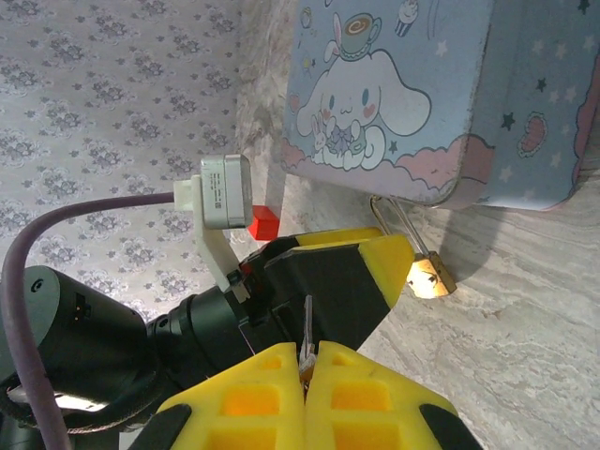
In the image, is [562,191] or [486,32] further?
[562,191]

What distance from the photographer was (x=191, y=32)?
0.705m

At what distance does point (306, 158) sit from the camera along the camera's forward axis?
239 millimetres

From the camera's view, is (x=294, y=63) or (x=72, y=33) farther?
(x=72, y=33)

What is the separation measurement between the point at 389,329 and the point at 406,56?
0.624 ft

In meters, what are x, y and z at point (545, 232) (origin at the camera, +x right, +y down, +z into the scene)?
(0.115, 0.003, 0.171)

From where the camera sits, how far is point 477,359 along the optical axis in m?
0.202

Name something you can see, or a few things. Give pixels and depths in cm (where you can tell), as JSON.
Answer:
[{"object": "slim silver key", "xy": [308, 323]}, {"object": "tin", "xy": [422, 94], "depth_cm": 14.4}, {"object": "padlock", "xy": [429, 277], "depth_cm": 21.9}]

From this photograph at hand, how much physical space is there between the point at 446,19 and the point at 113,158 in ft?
2.148

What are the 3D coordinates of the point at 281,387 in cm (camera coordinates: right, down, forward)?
(-0.4, 3.1, 7.0)

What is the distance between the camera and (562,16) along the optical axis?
134 millimetres

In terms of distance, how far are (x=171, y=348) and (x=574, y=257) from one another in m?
0.209

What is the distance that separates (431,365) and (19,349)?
217 millimetres

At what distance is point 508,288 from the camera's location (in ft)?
0.612

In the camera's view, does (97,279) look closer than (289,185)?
No

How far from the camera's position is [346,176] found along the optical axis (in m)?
0.193

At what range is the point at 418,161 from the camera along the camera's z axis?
14.4 centimetres

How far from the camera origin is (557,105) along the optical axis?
0.142m
